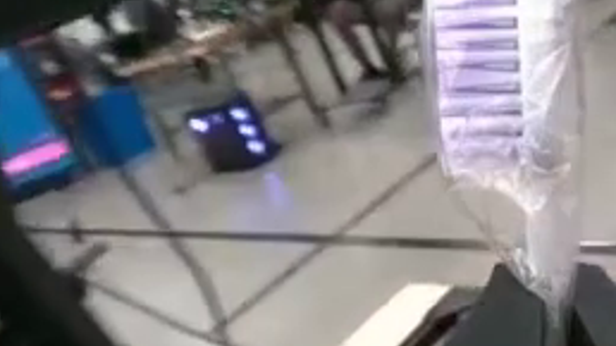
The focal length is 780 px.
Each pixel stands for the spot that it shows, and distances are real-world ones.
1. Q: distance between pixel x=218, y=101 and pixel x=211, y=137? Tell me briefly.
The distance is about 0.26 m.
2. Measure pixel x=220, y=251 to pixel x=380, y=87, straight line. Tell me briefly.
~2.07 m
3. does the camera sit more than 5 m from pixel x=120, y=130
yes
